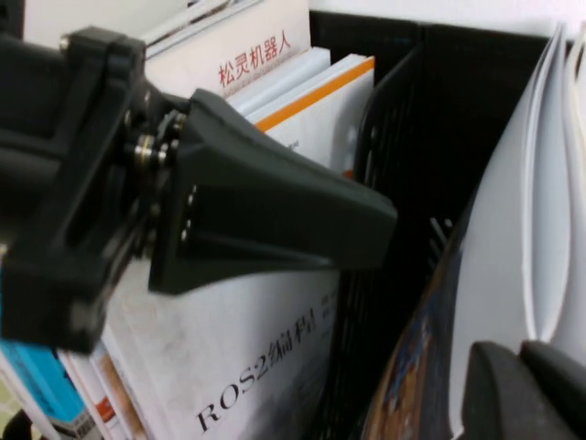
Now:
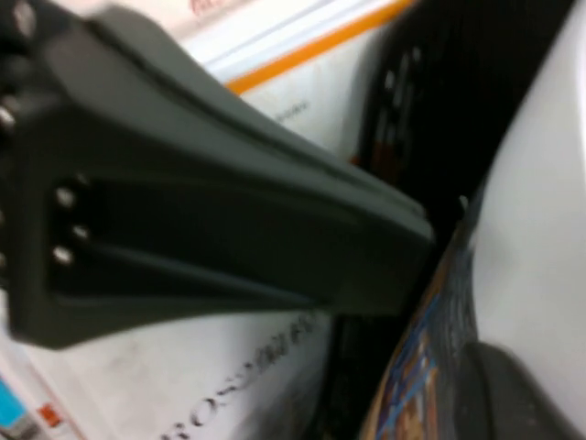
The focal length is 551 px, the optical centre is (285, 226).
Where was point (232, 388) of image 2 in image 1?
[251, 376]
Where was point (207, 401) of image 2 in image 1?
[232, 386]
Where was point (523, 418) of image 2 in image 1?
on the gripper
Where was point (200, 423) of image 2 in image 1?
[227, 407]
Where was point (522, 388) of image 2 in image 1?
on the gripper
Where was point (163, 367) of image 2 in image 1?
[200, 353]
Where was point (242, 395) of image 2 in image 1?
[258, 384]
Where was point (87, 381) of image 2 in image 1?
[148, 361]
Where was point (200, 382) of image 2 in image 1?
[227, 370]
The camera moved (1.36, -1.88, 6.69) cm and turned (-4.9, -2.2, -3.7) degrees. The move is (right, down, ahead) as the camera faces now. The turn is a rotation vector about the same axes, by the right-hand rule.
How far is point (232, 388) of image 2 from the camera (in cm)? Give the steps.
Same point in image 1: (251, 376)
Lens distortion: small
Without the rotation = (251, 376) rotated by (4.9, 2.2, 3.7) degrees = (265, 324)
Parallax in y = 324 - 388 = -64 px
Pixels from centre = 324 - 226 = 98 px
Depth = (focal length * move down - pixels from centre * move ahead) / parallax = (551 * (-1.88) - 98 * 6.69) / (-64) = (-1035.88 - 655.62) / (-64) = -1691.5 / (-64) = 26.4 cm
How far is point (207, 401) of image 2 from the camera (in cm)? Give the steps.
Same point in image 1: (232, 386)
Lens distortion: small
Without the rotation = (232, 386) rotated by (4.9, 2.2, 3.7) degrees = (246, 333)
Parallax in y = 333 - 401 = -68 px
Pixels from centre = 333 - 226 = 107 px
Depth = (focal length * move down - pixels from centre * move ahead) / parallax = (551 * (-1.88) - 107 * 6.69) / (-68) = (-1035.88 - 715.83) / (-68) = -1751.71 / (-68) = 25.8 cm
